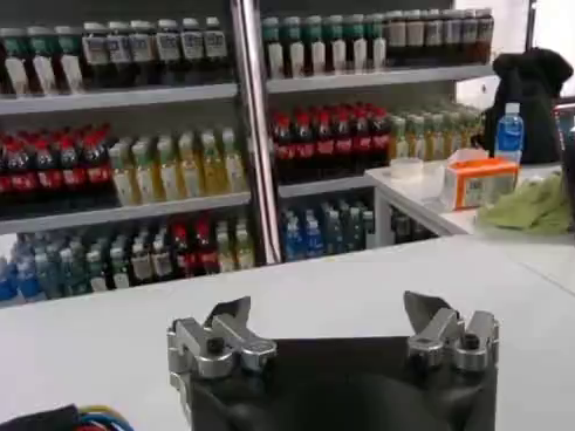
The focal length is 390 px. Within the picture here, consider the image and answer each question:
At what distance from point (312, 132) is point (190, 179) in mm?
452

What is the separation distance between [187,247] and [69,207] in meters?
0.390

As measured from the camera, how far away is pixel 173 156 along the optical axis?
1340 millimetres

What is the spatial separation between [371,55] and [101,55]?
879 mm

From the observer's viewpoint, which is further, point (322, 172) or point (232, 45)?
point (322, 172)

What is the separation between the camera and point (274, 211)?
1289 millimetres

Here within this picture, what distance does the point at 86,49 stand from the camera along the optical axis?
122.8 cm

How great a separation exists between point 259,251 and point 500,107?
0.960m

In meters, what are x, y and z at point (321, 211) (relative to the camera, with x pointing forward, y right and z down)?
(1.532, 0.137, -0.016)

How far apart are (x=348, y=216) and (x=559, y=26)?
1769mm

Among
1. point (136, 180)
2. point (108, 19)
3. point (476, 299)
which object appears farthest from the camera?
point (108, 19)

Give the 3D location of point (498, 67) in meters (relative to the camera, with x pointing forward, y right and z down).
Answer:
(1.183, 0.672, -0.473)

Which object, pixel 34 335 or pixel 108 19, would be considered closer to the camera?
pixel 34 335

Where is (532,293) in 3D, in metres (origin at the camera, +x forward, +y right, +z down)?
(0.492, 0.330, 0.105)

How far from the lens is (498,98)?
1.208m

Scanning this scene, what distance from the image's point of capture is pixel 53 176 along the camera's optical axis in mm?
1278

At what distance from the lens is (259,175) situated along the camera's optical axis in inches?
48.92

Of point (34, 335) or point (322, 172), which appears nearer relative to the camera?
point (34, 335)

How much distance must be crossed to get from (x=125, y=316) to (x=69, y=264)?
0.936 metres

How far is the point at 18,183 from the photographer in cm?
126.6

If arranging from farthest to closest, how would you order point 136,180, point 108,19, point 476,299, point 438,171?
point 108,19 → point 136,180 → point 438,171 → point 476,299

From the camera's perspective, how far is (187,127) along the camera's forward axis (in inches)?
63.33

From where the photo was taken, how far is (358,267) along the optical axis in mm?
617
